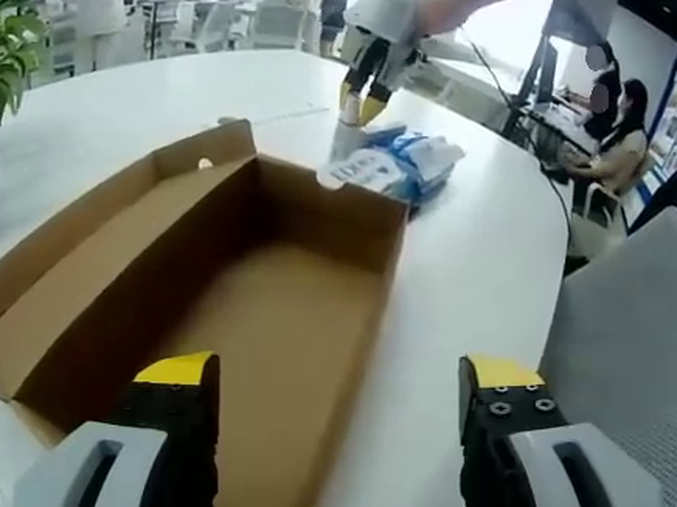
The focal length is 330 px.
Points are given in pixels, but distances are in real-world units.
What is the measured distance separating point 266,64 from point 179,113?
1.696 feet

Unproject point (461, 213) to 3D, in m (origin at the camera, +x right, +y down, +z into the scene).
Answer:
(0.189, -0.059, 0.477)

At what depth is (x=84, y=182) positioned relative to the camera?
13.11 inches

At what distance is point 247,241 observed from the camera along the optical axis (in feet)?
1.09

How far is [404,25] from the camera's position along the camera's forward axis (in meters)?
0.30

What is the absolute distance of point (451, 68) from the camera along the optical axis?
2.16 metres

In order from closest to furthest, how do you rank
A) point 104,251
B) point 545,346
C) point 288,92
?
point 104,251 < point 545,346 < point 288,92

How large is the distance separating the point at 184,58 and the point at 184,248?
37.58 inches

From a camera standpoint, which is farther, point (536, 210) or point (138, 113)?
point (536, 210)

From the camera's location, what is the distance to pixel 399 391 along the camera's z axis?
253mm

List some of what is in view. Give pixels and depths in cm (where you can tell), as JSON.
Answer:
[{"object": "brown cardboard shoe box", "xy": [286, 310], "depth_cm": 28.2}, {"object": "grey mesh chair", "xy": [659, 357]}]

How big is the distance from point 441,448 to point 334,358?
11.7cm

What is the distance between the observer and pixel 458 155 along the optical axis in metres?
0.49

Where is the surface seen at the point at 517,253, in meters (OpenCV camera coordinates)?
(0.266, 0.005, 0.437)

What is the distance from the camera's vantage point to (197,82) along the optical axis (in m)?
0.67

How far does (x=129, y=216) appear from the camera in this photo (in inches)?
10.43

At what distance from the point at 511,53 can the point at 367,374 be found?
15.929 feet

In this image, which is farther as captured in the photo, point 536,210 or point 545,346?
point 536,210
